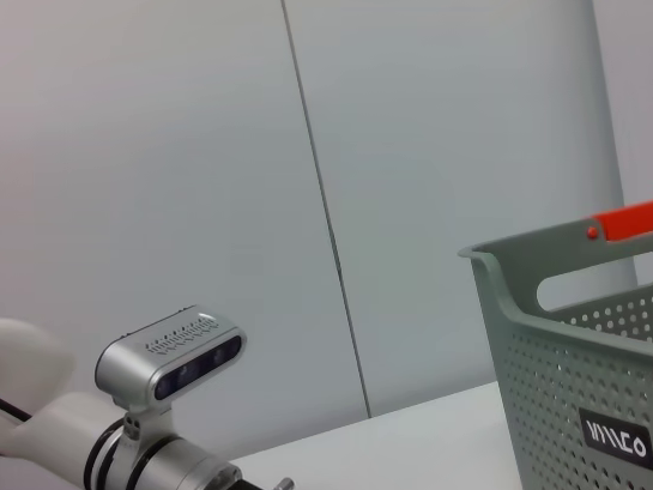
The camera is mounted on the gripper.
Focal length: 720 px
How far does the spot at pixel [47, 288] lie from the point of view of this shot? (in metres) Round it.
0.76 metres
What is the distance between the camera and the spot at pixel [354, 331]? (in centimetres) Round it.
84 centimetres
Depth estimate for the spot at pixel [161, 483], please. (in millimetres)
419 millimetres
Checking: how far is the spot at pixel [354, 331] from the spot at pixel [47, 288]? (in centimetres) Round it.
33 centimetres
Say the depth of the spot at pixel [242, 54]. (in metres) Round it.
0.79 metres
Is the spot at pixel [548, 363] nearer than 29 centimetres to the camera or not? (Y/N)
N
